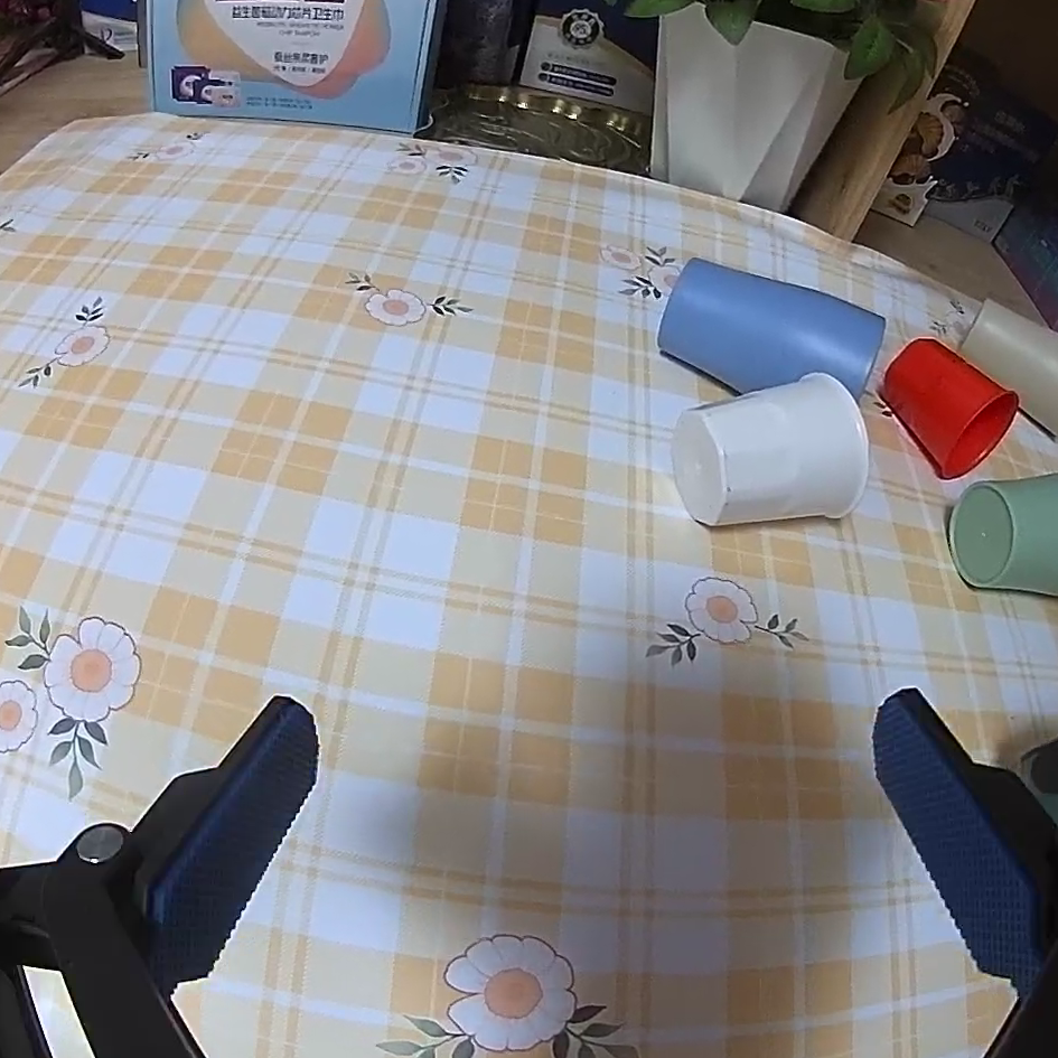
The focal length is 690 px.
the way the white cup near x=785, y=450 has to move sideways to be horizontally centred in the shot: left.
To be in the horizontal centre of the wrist-camera image, the rose pot near x=741, y=116 would need to be nudged to the left.
In this shot, the vertical image direction of the rose pot near x=741, y=116 with respect to the white cup is up.
the white cup is the destination; in depth from the camera, the rose pot near x=741, y=116 goes closer
